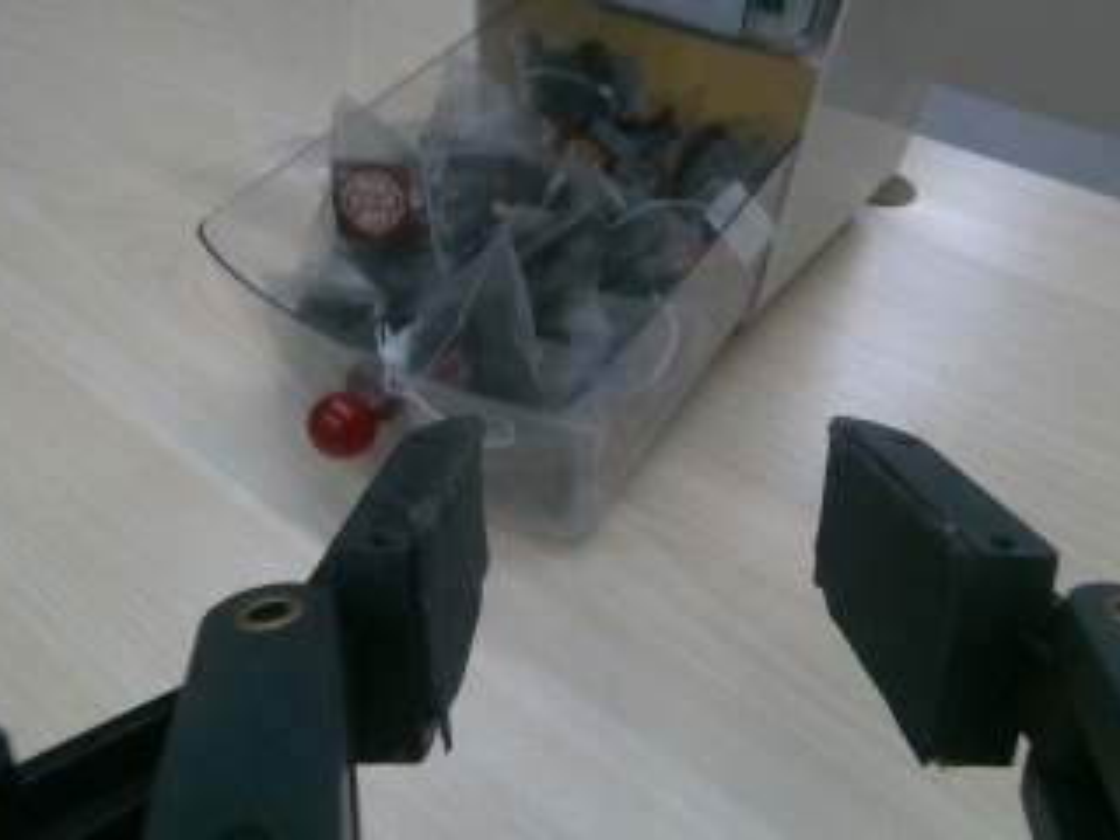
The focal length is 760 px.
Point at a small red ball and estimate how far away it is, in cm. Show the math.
Pixel: (341, 421)
Edge pixels: (309, 425), (376, 425)
Span in the image = 376 - 309 = 67 px
Real span ≈ 1.6 cm
Depth = focal length · real span / span in the image = 760 · 1.6 / 67 = 18.1 cm
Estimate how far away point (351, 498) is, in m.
0.218
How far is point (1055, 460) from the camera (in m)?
0.256
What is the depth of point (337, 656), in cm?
6.2
